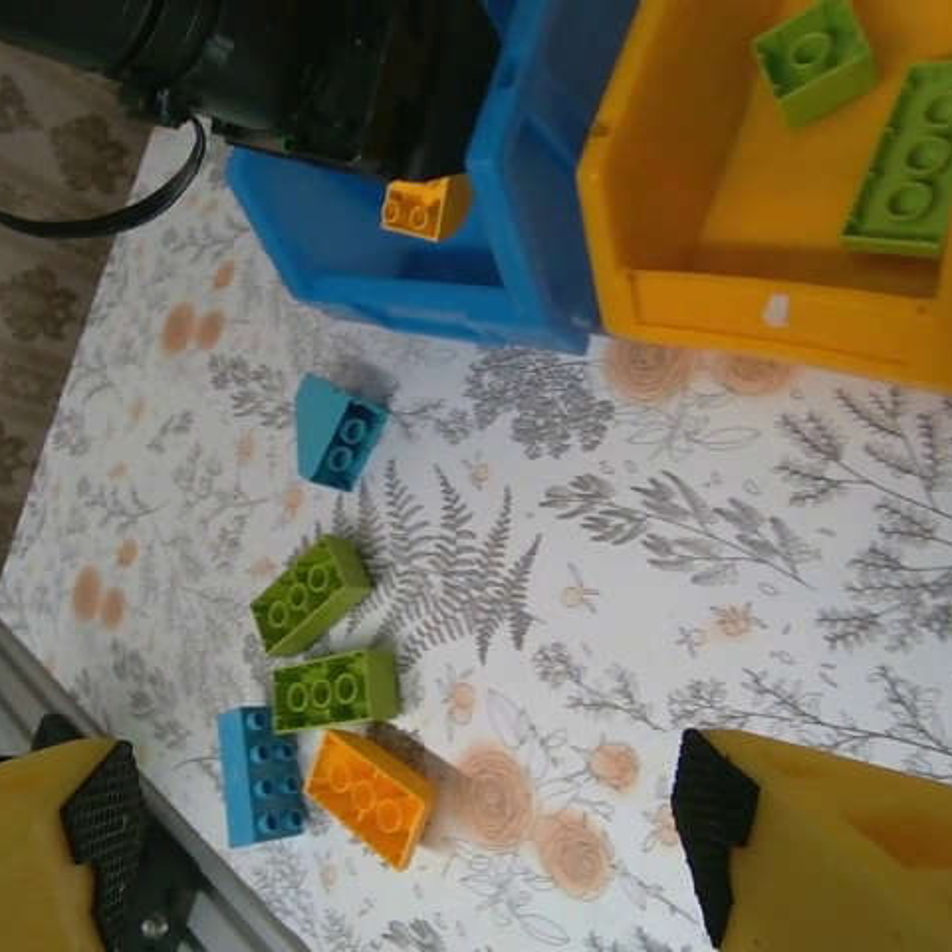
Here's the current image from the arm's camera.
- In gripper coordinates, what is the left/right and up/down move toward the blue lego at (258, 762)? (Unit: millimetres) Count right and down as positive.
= [-67, 213]
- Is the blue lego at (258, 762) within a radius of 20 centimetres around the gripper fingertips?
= no
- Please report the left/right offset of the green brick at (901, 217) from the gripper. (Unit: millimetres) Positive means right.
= 166
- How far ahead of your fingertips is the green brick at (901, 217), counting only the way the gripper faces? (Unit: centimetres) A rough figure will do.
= 19
